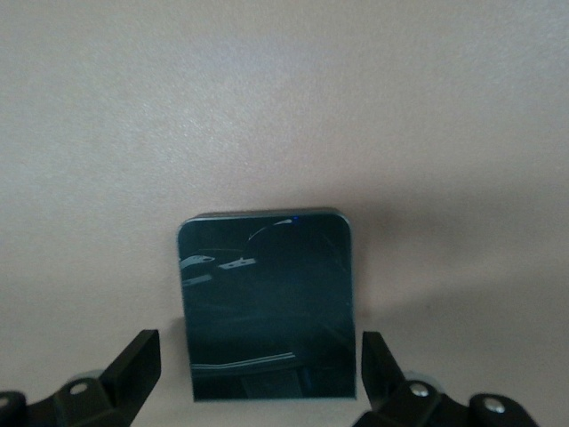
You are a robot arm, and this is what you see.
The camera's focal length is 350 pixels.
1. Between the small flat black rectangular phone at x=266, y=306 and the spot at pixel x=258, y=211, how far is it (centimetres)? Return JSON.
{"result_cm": 4}
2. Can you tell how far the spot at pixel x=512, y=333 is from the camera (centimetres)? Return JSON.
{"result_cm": 15}
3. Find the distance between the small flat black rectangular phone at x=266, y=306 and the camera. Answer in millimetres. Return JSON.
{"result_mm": 146}
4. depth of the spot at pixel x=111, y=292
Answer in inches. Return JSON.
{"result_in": 6}
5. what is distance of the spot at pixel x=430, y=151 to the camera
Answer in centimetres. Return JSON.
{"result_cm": 15}
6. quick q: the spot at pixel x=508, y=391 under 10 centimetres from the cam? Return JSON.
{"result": false}
